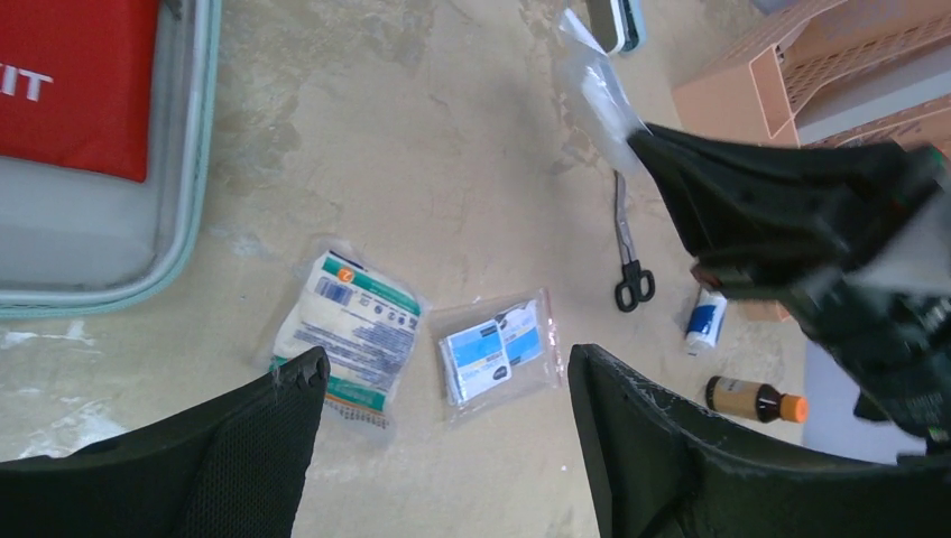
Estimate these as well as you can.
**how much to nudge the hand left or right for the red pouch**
left by 178mm

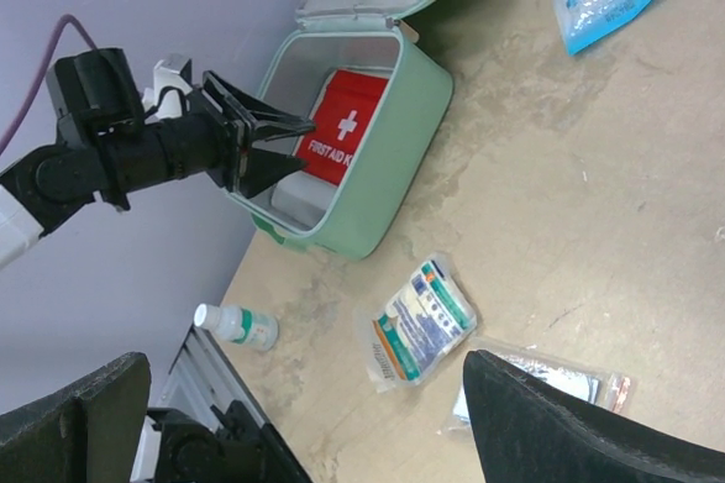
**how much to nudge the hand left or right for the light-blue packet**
right by 230mm

